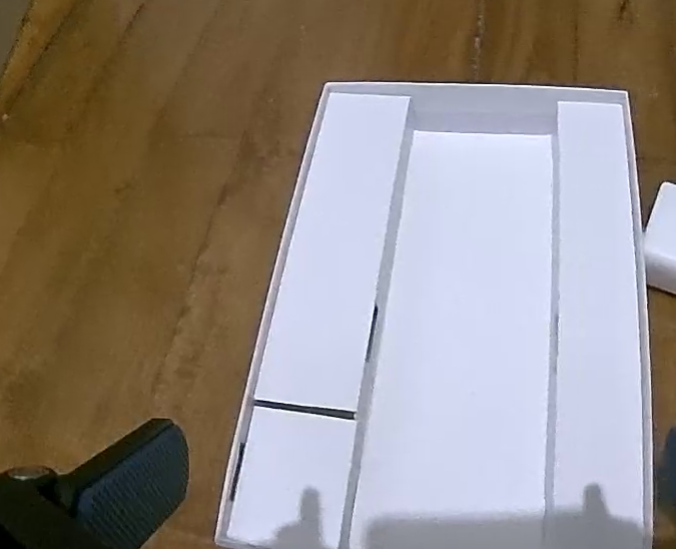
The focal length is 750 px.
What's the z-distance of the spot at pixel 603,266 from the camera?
33.1 cm

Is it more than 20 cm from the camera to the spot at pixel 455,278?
yes

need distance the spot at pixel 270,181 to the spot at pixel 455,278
12.5 cm

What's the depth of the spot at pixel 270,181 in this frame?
42.8 cm

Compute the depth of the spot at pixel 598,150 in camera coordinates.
36.8 cm

